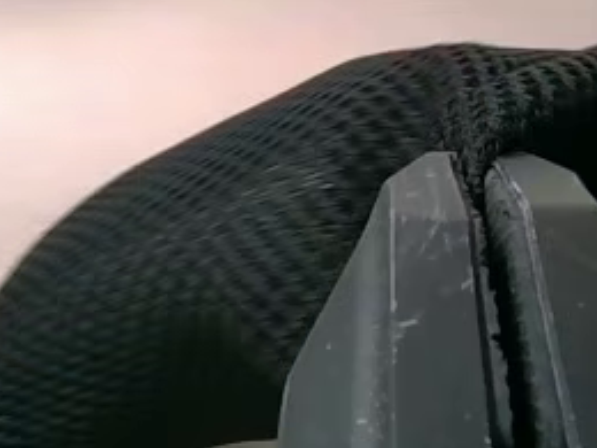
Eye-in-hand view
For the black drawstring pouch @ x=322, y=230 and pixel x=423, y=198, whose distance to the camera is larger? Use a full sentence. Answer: Of the black drawstring pouch @ x=322, y=230 and pixel x=423, y=198, the one farther from the camera is the black drawstring pouch @ x=322, y=230.
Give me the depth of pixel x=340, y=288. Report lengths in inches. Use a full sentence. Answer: In this image, the depth of pixel x=340, y=288 is roughly 2.9 in.
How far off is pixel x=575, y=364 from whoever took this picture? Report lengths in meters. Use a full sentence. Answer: From where the picture was taken, pixel x=575, y=364 is about 0.063 m away.
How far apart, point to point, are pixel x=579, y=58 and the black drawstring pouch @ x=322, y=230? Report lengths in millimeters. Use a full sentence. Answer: As the crow flies, pixel x=579, y=58 to the black drawstring pouch @ x=322, y=230 is 47 mm.
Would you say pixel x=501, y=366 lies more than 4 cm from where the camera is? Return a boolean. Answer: True
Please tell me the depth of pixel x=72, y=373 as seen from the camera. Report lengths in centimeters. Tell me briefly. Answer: Pixel x=72, y=373 sits 14.9 cm from the camera.
